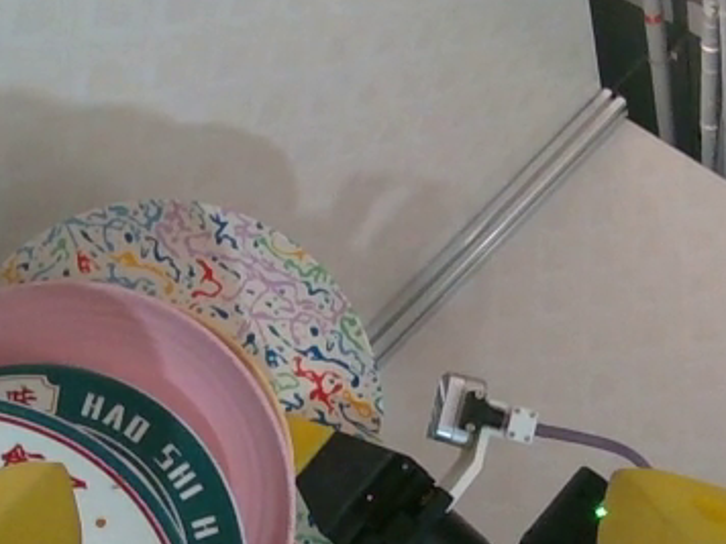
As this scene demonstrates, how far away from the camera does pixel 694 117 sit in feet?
12.20

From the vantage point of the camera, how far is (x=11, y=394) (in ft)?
1.11

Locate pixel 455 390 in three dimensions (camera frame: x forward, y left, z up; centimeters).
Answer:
(47.2, -5.4, -6.9)

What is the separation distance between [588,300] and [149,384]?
60.6 centimetres

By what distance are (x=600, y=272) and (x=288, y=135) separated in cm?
40.8

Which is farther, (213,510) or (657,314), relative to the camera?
(657,314)

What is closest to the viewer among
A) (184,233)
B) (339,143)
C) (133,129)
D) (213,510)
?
(213,510)

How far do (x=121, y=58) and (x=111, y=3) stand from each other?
3.8 centimetres

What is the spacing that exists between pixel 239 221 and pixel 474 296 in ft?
1.62

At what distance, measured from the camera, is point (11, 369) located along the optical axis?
0.34m

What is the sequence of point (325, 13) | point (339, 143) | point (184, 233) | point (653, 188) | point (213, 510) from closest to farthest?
point (213, 510) < point (184, 233) < point (325, 13) < point (339, 143) < point (653, 188)

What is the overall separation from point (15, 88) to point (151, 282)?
0.14 m

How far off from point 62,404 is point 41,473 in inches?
10.99

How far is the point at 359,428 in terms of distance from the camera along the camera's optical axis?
467mm

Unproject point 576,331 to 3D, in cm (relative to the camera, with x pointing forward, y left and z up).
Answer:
(85.7, -22.5, -6.2)

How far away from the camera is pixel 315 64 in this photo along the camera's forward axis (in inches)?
23.93

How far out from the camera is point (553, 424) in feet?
2.72

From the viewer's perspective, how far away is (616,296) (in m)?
0.86

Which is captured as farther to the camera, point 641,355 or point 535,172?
point 535,172

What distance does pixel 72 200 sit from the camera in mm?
547

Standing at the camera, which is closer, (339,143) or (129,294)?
(129,294)

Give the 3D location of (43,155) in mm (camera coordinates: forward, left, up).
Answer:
(510, 208, 76)

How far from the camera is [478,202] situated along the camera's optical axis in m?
0.90
